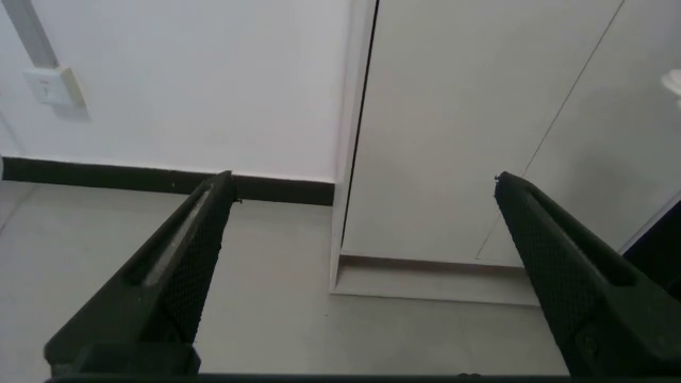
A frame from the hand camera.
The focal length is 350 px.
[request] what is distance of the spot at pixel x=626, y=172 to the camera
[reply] 49.0 cm
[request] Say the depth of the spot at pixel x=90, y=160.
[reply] 78.5 cm
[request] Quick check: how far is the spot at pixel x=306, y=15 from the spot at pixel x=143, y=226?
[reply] 56.2 cm
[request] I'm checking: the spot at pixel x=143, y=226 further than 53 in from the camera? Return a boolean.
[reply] False
